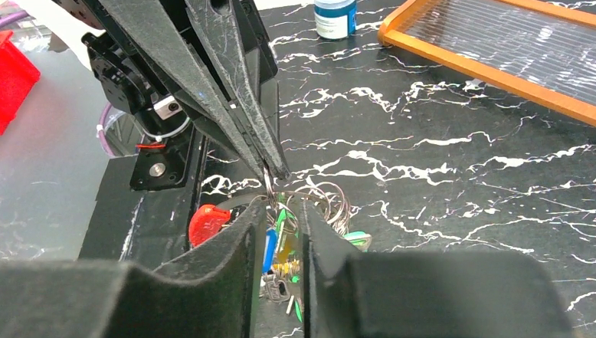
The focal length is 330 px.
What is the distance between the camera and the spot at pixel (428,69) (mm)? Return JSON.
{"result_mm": 451}
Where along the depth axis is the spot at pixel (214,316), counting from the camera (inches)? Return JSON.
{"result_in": 2.4}
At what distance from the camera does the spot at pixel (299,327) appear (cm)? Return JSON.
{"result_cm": 28.7}
